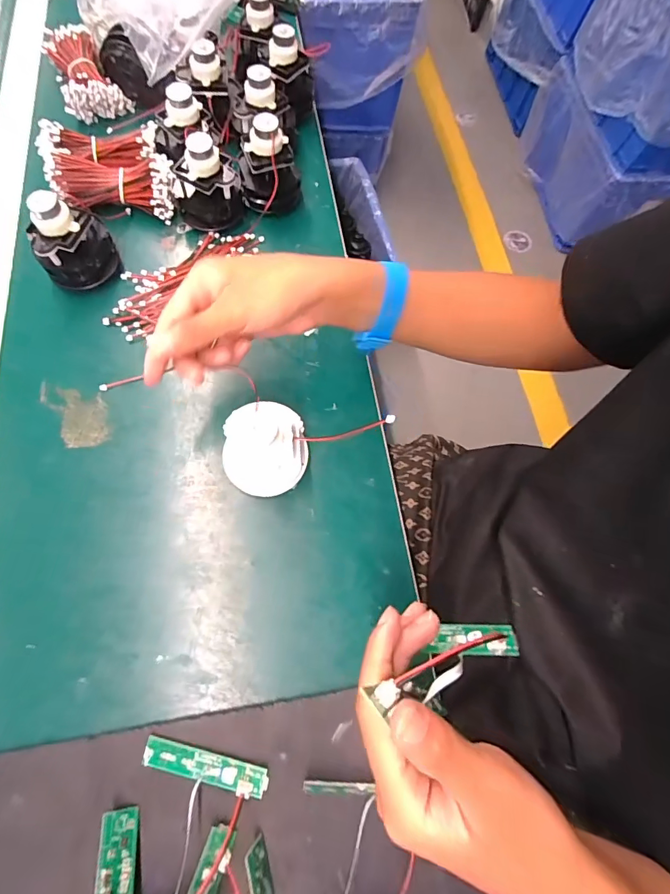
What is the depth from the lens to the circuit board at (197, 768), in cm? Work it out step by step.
Opposite edges: (144, 749), (267, 787)
Actual span parallel to the image plane: about 8.6 cm
Apparent span = sqrt((267 - 144)^2 + (787 - 749)^2) = 129 px
Focal length: about 420 px
Distance = focal length * actual span / apparent span = 420 * 8.6 / 129 = 28.0 cm
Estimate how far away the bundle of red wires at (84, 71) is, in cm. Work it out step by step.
Opposite edges: (50, 29), (107, 120)
Actual span parallel to the image plane: about 12.8 cm
Apparent span = sqrt((107 - 50)^2 + (120 - 29)^2) = 107 px
Distance = focal length * actual span / apparent span = 420 * 12.8 / 107 = 50.2 cm
